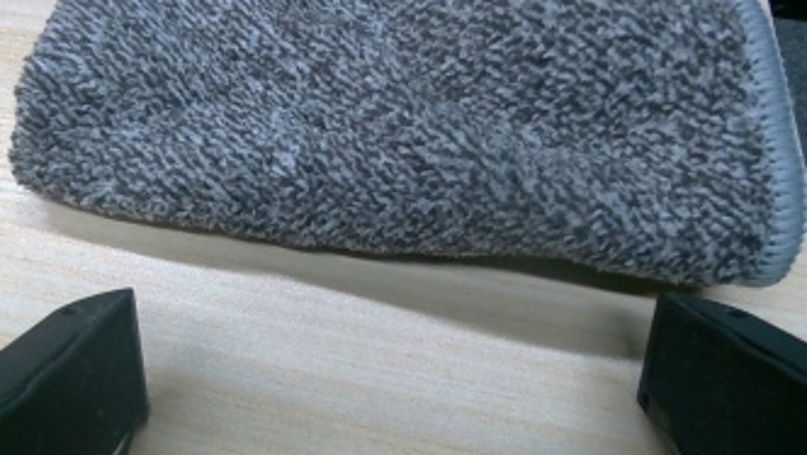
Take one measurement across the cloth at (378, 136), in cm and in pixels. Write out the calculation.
True size: about 14.6 cm
Edges: (13, 136), (796, 136)
Size in the image = 796 - 13 = 783 px
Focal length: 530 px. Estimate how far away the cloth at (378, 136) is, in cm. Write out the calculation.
Depth = focal length * true size / size in the image = 530 * 14.6 / 783 = 9.9 cm
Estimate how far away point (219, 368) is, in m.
0.100
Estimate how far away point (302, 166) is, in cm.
9.9
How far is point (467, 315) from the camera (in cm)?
10.5
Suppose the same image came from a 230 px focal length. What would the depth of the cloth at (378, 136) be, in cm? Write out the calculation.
Depth = focal length * true size / size in the image = 230 * 14.6 / 783 = 4.3 cm
